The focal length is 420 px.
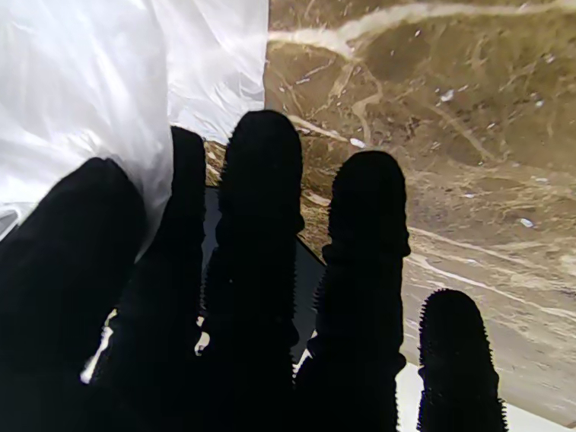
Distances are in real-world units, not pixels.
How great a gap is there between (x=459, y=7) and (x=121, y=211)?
8.9cm

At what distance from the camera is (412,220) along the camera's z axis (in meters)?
0.207

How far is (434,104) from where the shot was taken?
0.440ft

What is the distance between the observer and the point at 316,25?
0.124 metres

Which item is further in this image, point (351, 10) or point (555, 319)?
point (555, 319)

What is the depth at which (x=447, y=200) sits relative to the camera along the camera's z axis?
179 mm

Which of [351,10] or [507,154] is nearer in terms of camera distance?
[351,10]

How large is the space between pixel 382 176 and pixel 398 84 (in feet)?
0.105

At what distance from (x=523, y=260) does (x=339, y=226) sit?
4.53 inches

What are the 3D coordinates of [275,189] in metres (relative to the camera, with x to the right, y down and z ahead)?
(-0.003, -0.006, 0.102)

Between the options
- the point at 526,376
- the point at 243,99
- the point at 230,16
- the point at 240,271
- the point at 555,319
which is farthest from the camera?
the point at 526,376

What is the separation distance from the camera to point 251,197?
101mm

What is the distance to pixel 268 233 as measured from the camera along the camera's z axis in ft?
0.334

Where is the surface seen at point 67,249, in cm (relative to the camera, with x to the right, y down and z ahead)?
(-3.7, 0.6, 6.5)

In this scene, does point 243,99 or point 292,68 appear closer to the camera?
point 292,68

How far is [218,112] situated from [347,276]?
10.5cm

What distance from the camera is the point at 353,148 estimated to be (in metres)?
0.173

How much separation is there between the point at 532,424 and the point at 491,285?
362 millimetres

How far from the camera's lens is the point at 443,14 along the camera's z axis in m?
0.107

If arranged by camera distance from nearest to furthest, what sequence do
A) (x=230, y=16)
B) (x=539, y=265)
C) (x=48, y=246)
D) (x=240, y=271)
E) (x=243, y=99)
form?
(x=48, y=246)
(x=240, y=271)
(x=230, y=16)
(x=243, y=99)
(x=539, y=265)

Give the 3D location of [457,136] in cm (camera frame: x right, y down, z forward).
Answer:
(5.2, -2.5, 14.3)

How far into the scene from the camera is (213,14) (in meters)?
0.135

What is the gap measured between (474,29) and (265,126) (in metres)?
0.054
